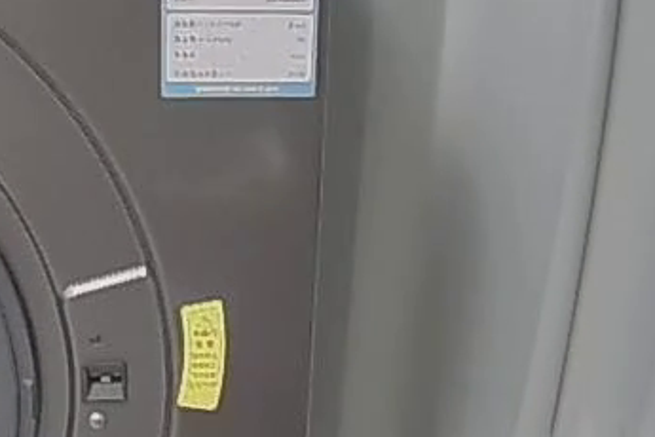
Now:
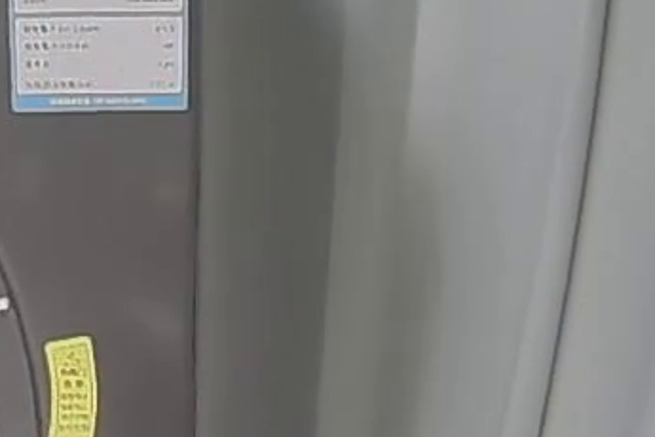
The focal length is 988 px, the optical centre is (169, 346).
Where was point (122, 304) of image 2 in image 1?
[249, 272]
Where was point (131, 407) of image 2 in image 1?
[253, 366]
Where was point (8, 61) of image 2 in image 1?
[159, 51]
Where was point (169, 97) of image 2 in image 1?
[300, 85]
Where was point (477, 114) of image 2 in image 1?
[507, 111]
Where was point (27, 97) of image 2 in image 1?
[175, 84]
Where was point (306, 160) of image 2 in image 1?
[349, 154]
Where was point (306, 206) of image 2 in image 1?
[349, 198]
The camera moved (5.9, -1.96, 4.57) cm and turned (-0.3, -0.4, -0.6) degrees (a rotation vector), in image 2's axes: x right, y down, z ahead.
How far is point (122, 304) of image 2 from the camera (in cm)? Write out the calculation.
Same point in image 1: (249, 272)
Lens distortion: small
With the camera's turn undone = (249, 272) rotated by (0.3, 0.4, 0.6) degrees = (257, 268)
Parallax in x = 257 - 122 = 135 px
Pixels from centre = 257 - 169 = 88 px
Depth = (focal length * move right - pixels from centre * move ahead) / parallax = (988 * 5.9 - 88 * 4.57) / 135 = (5829.2 - 402.16) / 135 = 5427.04 / 135 = 40.2 cm
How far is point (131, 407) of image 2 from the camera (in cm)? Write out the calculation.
Same point in image 1: (253, 366)
Lens distortion: small
With the camera's turn undone = (253, 366) rotated by (0.3, 0.4, 0.6) degrees = (260, 362)
Parallax in x = 260 - 131 = 129 px
Pixels from centre = 260 - 169 = 91 px
Depth = (focal length * move right - pixels from centre * move ahead) / parallax = (988 * 5.9 - 91 * 4.57) / 129 = (5829.2 - 415.87) / 129 = 5413.33 / 129 = 42.0 cm
